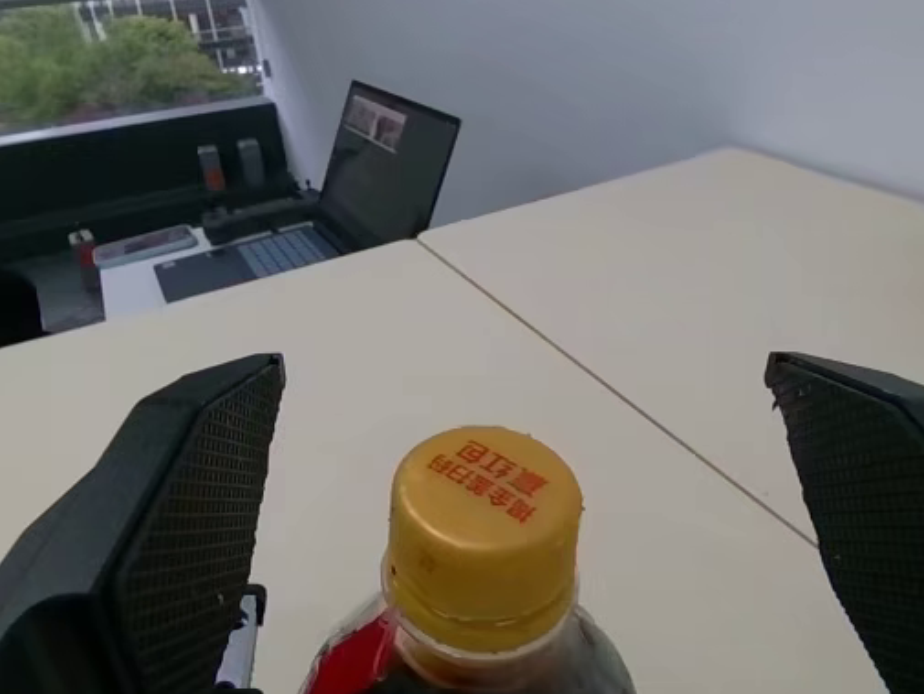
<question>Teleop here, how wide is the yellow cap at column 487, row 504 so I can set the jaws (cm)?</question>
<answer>around 2.3 centimetres</answer>
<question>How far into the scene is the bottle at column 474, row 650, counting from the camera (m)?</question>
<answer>around 0.090 metres</answer>
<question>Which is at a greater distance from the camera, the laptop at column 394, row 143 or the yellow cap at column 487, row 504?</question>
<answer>the laptop</answer>
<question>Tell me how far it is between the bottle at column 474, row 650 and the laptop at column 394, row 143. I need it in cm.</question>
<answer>around 95.8 centimetres</answer>
